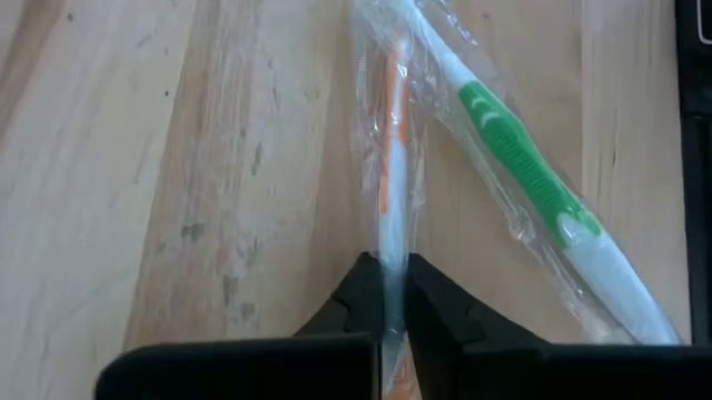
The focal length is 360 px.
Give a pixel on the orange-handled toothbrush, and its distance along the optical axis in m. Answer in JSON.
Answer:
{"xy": [388, 177], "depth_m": 0.098}

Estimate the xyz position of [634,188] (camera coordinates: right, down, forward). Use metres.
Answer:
(0.080, -0.004, 0.103)

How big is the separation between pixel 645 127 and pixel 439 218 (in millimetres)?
68

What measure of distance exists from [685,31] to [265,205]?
0.137 metres

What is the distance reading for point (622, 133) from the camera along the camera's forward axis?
0.104 metres

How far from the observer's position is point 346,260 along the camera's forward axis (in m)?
0.092

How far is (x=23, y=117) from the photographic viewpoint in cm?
8.3

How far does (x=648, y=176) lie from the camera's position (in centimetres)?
10.4

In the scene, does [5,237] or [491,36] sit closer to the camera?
[5,237]

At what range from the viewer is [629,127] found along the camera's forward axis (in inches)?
4.12

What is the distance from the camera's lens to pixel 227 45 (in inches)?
3.67

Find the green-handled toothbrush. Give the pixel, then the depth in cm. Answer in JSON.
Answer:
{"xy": [523, 177], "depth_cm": 10.1}

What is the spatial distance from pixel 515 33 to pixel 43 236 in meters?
0.133

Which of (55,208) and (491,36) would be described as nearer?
(55,208)

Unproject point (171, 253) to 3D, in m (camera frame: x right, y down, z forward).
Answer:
(-0.045, 0.012, 0.086)

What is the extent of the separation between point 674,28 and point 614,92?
3.3 cm

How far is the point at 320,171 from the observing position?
94 millimetres

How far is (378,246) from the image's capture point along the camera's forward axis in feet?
0.311
